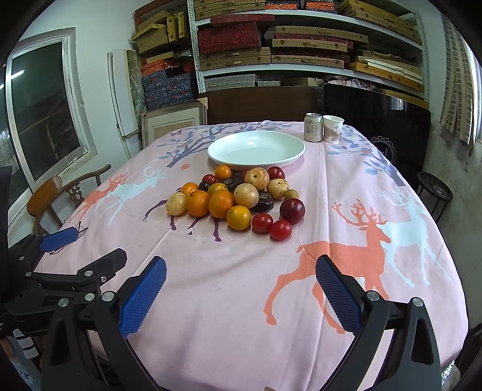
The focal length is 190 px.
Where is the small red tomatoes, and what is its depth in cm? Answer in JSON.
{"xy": [280, 229], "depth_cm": 25.3}
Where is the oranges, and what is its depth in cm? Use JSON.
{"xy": [221, 203], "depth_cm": 28.6}
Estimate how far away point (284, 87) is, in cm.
109.9
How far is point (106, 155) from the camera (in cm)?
116.0
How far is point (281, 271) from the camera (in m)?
0.216
